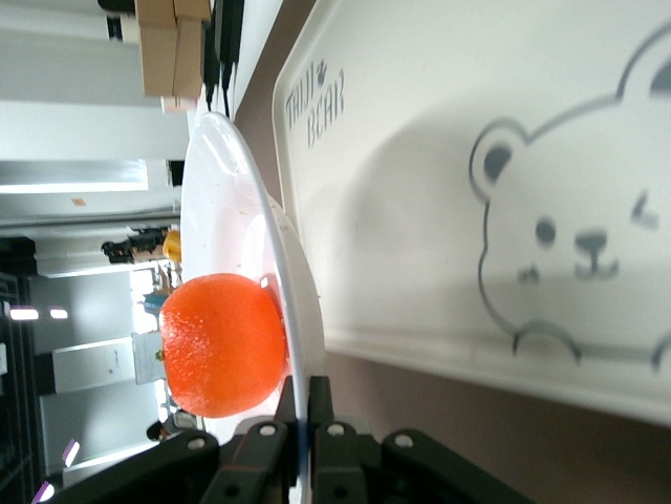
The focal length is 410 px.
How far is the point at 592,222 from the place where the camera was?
14.0 centimetres

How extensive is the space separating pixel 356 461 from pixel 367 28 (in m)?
0.253

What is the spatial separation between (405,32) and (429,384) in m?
0.204

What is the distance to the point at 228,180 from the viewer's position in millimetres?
221

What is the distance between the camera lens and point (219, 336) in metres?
0.177

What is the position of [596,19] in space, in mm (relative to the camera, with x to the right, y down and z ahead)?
(85, -77, 133)

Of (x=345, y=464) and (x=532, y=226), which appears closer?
(x=345, y=464)

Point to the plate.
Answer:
(267, 264)

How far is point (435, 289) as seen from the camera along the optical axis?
223 mm

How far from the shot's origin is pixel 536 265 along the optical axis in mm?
162

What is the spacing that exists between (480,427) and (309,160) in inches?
10.24

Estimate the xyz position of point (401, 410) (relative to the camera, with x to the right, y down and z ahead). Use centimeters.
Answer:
(4.2, 10.6, 27.4)

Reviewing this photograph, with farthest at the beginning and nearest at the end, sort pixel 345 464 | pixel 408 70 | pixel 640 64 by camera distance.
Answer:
pixel 408 70
pixel 640 64
pixel 345 464

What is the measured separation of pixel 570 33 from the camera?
141 millimetres

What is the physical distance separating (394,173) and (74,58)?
8.646 feet

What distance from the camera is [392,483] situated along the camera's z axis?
0.106 metres

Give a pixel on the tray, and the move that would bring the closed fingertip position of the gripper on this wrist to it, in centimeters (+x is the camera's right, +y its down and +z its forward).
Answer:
(440, 158), offset (6.4, -10.9, 4.5)

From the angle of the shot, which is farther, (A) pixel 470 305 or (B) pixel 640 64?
(A) pixel 470 305

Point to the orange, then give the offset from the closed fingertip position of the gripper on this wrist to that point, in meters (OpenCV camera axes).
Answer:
(222, 345), offset (-0.040, -0.020, 0.013)

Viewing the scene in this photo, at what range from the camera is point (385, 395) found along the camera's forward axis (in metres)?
0.291
